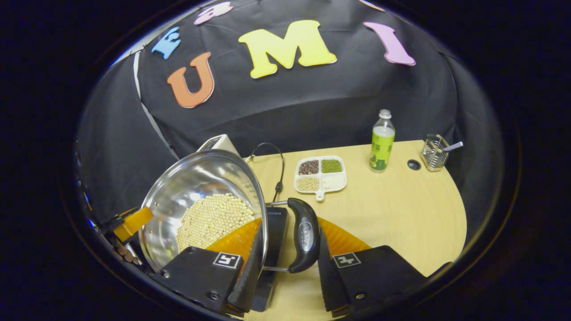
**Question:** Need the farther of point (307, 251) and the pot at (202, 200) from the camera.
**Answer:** The pot at (202, 200).

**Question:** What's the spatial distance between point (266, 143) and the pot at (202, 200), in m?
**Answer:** Roughly 0.515 m.

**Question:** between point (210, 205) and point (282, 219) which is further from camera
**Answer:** Point (282, 219).

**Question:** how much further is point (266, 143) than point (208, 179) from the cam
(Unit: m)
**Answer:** Roughly 0.470 m.

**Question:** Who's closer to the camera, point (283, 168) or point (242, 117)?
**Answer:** Point (283, 168).

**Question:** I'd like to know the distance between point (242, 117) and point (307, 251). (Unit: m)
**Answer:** Roughly 0.686 m.

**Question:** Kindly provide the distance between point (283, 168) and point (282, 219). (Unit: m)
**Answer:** Roughly 0.259 m.

